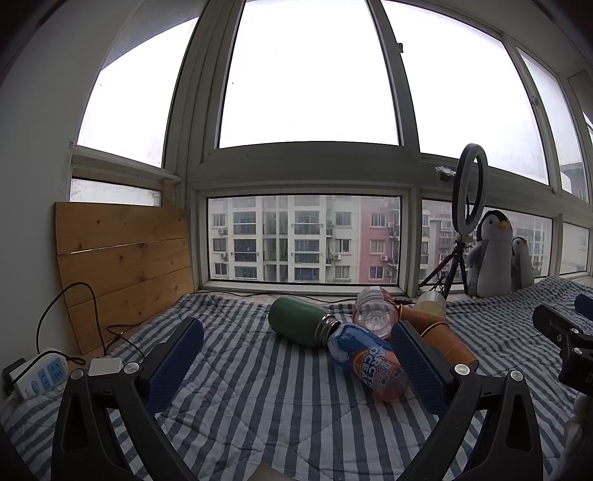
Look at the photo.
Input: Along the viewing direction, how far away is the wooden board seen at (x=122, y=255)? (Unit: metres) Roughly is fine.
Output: In camera coordinates, the wooden board seen at (x=122, y=255) has a depth of 0.39 m.
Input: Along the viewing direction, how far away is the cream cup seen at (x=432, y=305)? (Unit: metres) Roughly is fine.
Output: In camera coordinates, the cream cup seen at (x=432, y=305) has a depth of 0.36 m.
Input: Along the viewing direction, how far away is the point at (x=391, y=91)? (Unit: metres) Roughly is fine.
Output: In camera coordinates, the point at (x=391, y=91) has a depth of 0.59 m.
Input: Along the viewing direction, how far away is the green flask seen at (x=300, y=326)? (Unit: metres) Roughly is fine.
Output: In camera coordinates, the green flask seen at (x=300, y=326) has a depth of 0.37 m.
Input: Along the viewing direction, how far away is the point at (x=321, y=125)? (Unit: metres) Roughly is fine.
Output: In camera coordinates, the point at (x=321, y=125) has a depth of 0.64 m.
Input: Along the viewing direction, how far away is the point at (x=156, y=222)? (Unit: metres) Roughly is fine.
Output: In camera coordinates, the point at (x=156, y=222) has a depth of 0.52 m.
